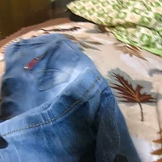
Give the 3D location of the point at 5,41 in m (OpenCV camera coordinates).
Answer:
(-0.393, -0.221, 0.578)

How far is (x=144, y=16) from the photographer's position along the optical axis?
0.415 m

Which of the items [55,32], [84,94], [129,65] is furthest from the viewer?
[55,32]

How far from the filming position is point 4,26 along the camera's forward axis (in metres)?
0.857

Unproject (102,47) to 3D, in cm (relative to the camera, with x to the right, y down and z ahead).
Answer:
(6.9, -11.4, 42.5)

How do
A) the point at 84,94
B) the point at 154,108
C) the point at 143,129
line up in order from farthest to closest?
1. the point at 154,108
2. the point at 143,129
3. the point at 84,94

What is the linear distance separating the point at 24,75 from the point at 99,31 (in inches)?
15.12

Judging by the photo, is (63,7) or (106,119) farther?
(63,7)

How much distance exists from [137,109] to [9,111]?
245mm

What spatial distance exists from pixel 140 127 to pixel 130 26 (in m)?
0.403

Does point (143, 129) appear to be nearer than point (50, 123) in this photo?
No

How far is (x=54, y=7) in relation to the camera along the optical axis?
979mm

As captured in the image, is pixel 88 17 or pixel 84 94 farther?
pixel 88 17

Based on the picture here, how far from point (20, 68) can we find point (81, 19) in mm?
487

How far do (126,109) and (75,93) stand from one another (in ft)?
0.504

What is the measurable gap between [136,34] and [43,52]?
1.077ft

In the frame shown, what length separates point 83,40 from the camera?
46.3cm

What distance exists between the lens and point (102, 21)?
53.4 centimetres

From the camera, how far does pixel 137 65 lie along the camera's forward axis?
351 millimetres

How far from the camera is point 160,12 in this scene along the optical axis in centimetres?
41.2

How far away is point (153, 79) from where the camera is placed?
303mm

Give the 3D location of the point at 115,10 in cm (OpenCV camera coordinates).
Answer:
(13.3, -31.6, 50.3)

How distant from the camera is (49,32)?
55.3 centimetres
